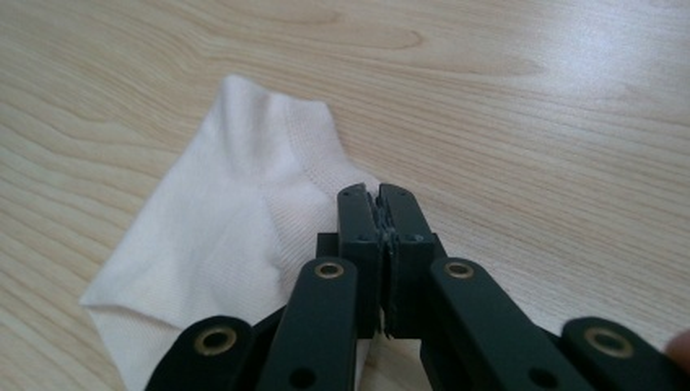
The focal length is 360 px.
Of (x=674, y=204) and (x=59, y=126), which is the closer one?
(x=674, y=204)

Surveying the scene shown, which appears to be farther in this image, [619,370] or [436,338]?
[436,338]

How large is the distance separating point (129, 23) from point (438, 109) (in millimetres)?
164

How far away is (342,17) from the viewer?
0.547ft

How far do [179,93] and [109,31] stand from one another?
0.07 meters

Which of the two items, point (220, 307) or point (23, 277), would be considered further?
point (23, 277)

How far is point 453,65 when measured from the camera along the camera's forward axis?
0.478ft

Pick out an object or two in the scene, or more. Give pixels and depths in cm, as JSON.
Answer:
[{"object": "folded sock", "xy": [235, 261], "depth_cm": 9.3}]

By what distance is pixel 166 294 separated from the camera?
11.2 centimetres

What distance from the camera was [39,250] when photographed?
12.7 centimetres

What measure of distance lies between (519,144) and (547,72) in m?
0.04

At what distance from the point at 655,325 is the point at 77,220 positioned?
189 millimetres

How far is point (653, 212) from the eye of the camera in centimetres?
11.0

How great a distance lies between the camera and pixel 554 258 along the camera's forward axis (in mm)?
107

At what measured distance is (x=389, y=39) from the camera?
15.7cm

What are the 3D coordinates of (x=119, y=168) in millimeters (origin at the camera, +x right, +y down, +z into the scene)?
(-89, -10, 139)

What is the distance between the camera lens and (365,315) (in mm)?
78

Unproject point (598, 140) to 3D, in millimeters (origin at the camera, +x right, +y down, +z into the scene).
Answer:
(89, -19, 124)
